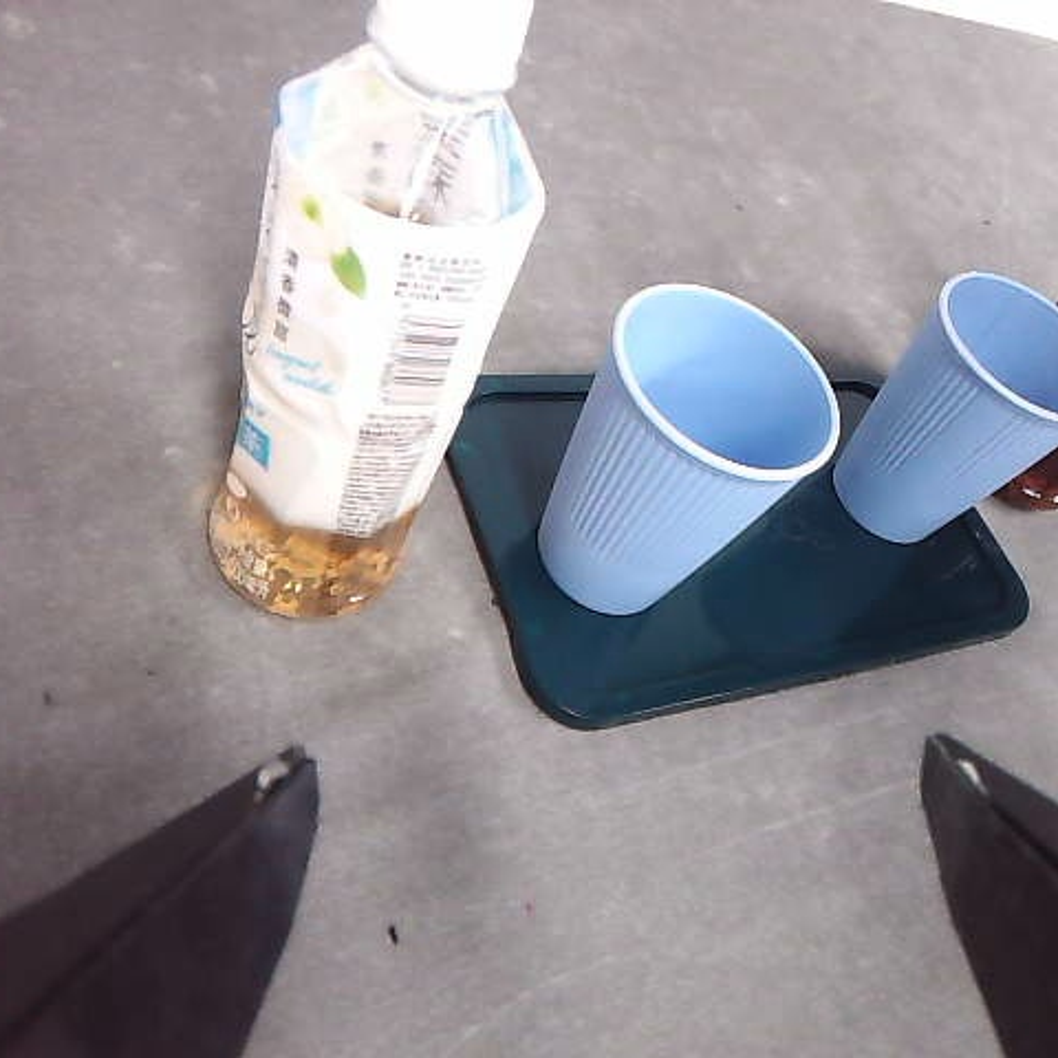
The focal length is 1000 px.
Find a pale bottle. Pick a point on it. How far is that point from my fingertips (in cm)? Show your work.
Where the fingertips would meet: pixel (630, 770), depth ≈ 12.3 cm
Pale bottle: pixel (378, 331), depth ≈ 24.5 cm
Forward = object depth − fingertip depth = 24.5 − 12.3 = 12.2 cm
Right of the fingertips ≈ -6.1 cm
Down from the fingertips ≈ -7.8 cm
Total distance = √(forward² + right² + down²) = √(12.2² + (-6.1)² + (-7.8)²) = 15.7 cm
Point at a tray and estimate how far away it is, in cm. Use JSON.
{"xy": [783, 627], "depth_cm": 43.7}
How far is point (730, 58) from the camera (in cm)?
73.6
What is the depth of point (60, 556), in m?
0.33
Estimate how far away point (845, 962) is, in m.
0.36
